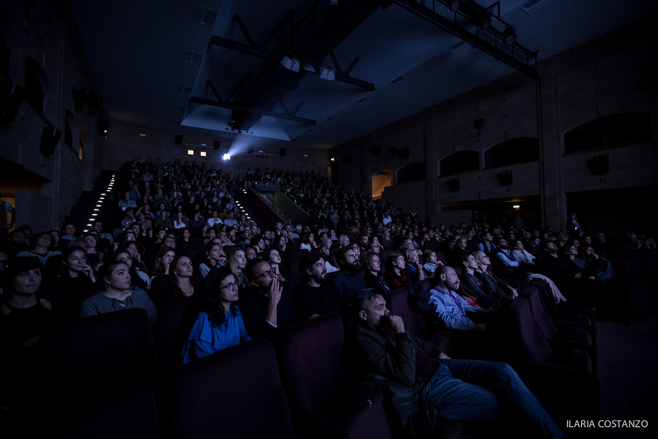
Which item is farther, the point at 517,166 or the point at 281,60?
the point at 517,166

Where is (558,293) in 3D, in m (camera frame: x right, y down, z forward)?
(2.52, 0.81, 3.23)

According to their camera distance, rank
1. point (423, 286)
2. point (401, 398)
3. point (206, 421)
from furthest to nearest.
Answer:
1. point (423, 286)
2. point (401, 398)
3. point (206, 421)

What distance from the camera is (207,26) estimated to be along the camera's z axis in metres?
6.82

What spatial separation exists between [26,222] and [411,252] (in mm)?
6673

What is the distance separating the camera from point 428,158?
13.3m

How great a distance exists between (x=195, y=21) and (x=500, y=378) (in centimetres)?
837

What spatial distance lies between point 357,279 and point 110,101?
1345cm

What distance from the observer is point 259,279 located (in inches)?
87.7

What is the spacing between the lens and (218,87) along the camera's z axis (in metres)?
12.0

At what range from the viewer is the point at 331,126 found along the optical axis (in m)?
15.6

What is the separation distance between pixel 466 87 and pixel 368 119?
467 cm

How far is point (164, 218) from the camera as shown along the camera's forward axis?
23.6ft

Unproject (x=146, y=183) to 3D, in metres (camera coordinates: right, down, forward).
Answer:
(-5.70, -1.12, 9.17)

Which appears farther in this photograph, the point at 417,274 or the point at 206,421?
the point at 417,274

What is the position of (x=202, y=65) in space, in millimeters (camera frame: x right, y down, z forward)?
(-4035, -4907, 9406)

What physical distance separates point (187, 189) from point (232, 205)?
2211 mm

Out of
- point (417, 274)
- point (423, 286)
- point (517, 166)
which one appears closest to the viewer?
point (423, 286)

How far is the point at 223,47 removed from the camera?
823 centimetres

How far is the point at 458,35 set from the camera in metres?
7.01

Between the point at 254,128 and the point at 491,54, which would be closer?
the point at 491,54

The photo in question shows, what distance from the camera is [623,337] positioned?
3395 millimetres

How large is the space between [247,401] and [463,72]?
11770 millimetres
